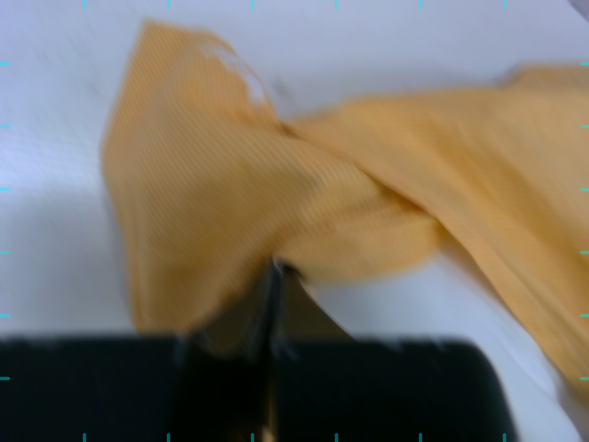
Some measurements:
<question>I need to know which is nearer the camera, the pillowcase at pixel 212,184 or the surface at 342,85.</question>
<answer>The pillowcase at pixel 212,184.</answer>
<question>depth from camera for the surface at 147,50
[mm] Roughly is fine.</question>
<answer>219 millimeters.</answer>
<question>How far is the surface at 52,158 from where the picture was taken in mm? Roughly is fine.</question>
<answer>201 millimeters.</answer>
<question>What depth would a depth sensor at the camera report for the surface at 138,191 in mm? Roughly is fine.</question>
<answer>192 millimeters.</answer>
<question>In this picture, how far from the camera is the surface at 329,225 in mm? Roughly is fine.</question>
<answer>171 millimeters.</answer>
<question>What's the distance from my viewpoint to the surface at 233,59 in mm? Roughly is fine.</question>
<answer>202 millimeters.</answer>
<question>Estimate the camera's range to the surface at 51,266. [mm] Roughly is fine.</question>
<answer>204 millimeters.</answer>
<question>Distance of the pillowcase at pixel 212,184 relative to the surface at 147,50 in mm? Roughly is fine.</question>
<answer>105 millimeters.</answer>
